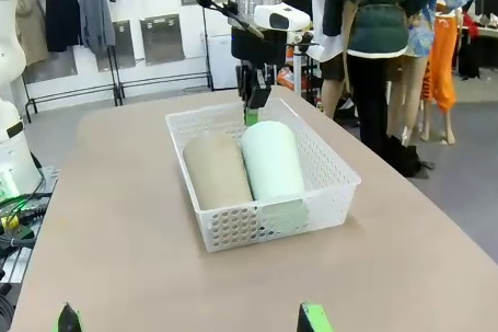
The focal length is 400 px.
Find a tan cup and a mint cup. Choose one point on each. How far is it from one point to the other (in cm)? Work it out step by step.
Tan cup: at (218, 170), depth ≈ 51.1 cm
Mint cup: at (274, 167), depth ≈ 51.7 cm
Offset in the image plane ≈ 7.4 cm
Depth offset = 51.7 - 51.1 = 0.6 cm
Total distance = √(offset in the image plane² + depth offset²) = √(7.4² + 0.6²) = 7.4 cm
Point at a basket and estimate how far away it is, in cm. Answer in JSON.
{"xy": [274, 228], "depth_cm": 48.9}
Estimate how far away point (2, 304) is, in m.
0.614
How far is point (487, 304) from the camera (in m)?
0.357
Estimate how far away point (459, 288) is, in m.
0.386
